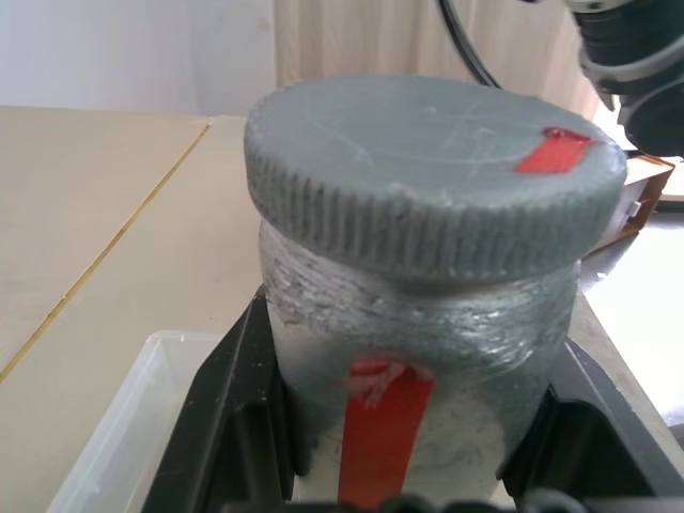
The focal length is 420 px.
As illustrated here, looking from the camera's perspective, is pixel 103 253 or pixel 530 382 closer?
pixel 530 382

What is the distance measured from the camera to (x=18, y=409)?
0.743 ft

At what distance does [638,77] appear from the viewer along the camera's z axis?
0.753 ft

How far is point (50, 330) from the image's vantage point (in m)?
0.27

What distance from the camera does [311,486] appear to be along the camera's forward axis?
0.07 m

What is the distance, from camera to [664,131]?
0.25m

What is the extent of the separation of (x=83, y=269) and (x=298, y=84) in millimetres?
322

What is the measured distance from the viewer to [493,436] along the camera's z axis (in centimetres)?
6.1

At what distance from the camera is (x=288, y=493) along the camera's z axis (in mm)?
67

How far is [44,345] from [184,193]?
0.21 meters

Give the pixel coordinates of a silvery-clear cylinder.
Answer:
(428, 363)

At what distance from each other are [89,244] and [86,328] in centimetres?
10.5

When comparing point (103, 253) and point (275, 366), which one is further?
point (103, 253)

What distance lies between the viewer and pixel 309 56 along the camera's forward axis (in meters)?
1.02

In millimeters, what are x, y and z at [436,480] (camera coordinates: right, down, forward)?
(14, 34, 63)

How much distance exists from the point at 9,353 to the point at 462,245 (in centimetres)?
31.1

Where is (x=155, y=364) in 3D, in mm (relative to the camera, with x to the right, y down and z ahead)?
(-98, 56, 219)

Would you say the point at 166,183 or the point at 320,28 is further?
the point at 320,28
